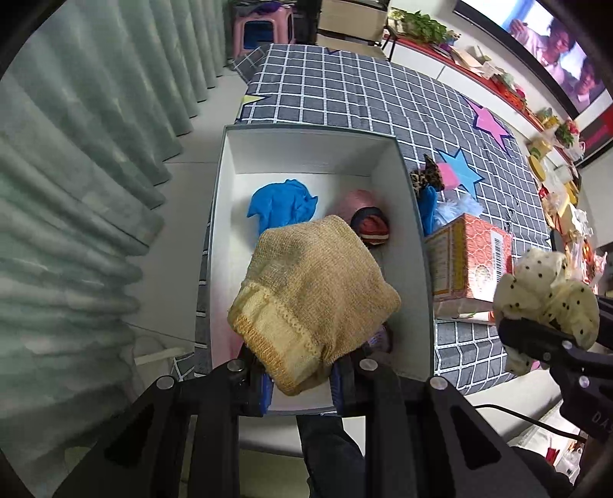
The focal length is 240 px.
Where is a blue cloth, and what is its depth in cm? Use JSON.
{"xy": [282, 209], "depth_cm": 24.5}
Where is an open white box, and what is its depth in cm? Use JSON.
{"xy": [303, 153], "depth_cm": 27.1}
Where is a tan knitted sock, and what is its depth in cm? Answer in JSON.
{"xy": [310, 299], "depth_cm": 8.2}
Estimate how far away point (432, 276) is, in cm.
20.2
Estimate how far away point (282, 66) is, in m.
0.374
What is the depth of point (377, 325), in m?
0.091
